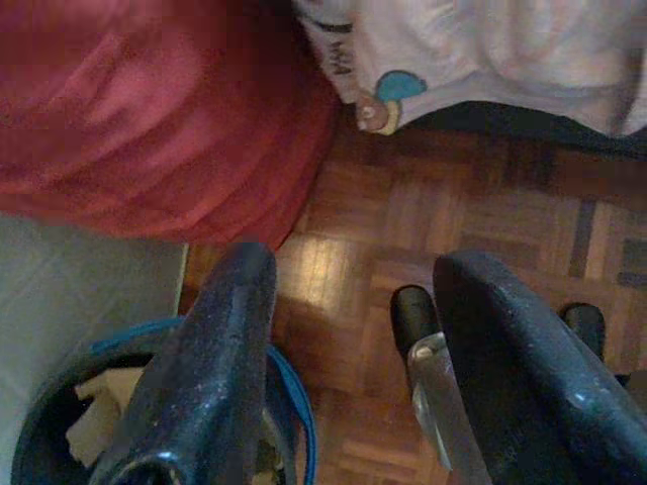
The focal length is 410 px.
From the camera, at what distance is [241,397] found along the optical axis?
6.0 cm

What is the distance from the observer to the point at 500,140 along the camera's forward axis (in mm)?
660

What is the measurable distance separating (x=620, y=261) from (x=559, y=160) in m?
0.183

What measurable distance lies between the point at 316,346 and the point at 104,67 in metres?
0.534

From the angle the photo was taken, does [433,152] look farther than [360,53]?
Yes

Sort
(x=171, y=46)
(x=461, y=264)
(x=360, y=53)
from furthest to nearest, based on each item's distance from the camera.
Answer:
(x=360, y=53)
(x=171, y=46)
(x=461, y=264)

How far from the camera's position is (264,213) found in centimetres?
55.0

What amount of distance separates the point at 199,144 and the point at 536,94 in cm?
32.1

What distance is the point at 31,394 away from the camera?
1.552 feet

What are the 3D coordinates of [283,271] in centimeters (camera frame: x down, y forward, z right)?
(5.0, 69.5, -7.1)

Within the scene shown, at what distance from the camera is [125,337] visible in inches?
20.57

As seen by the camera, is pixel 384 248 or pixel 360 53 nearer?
pixel 360 53

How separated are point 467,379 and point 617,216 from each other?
0.705 metres

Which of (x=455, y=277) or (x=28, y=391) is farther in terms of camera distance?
(x=28, y=391)

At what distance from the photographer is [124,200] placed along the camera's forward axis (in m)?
0.335

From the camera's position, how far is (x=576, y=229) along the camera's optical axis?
643 millimetres

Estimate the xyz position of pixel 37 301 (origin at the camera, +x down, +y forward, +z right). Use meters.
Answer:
(0.067, 0.458, -0.323)

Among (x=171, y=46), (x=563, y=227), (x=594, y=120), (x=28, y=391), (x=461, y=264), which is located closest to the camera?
(x=461, y=264)

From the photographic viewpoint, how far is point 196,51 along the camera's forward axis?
330 millimetres

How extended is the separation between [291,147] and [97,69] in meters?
0.330

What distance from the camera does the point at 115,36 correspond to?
0.236 meters

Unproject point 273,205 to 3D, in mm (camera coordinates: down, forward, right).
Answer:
(-49, 560, -71)

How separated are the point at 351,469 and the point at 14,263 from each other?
56.2cm
